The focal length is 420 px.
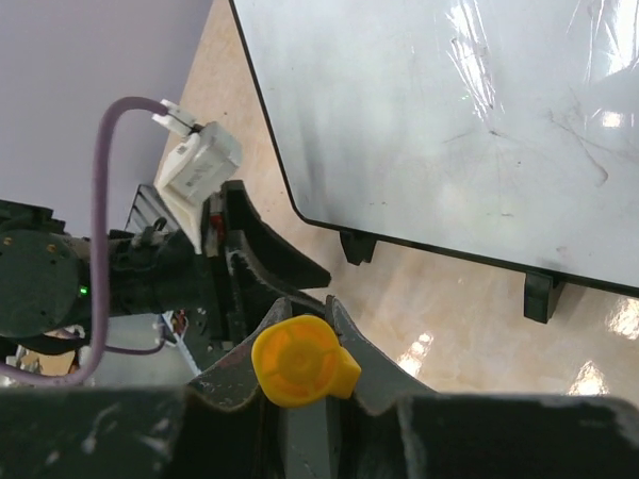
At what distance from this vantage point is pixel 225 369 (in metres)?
0.09

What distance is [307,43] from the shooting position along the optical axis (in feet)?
0.93

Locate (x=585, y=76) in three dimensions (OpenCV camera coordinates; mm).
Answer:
(111, -68, 174)

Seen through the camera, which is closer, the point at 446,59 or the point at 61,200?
the point at 446,59

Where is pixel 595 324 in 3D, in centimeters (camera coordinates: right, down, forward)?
(15.3, 4.7, 22.7)

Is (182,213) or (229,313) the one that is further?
(229,313)

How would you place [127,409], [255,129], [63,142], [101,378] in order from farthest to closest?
[101,378], [63,142], [255,129], [127,409]

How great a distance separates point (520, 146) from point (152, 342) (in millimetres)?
600

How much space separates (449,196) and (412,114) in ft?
0.18

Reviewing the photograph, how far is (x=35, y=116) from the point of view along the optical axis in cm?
67.1

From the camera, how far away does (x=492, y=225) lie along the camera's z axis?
241 mm

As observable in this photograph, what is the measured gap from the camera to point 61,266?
0.754 ft

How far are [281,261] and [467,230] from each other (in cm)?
16.1

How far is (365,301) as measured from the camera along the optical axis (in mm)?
351

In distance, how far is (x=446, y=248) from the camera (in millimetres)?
276

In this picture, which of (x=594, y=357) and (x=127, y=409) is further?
(x=594, y=357)

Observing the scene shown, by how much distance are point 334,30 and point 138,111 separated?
0.61 meters

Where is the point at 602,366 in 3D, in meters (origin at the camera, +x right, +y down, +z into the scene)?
(0.154, 0.069, 0.222)

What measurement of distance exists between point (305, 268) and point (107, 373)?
1.969 ft

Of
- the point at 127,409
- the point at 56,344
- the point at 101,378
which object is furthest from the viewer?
the point at 101,378

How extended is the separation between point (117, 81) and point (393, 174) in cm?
63.3

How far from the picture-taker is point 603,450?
3.2 centimetres

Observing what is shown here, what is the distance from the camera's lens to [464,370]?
0.911 feet
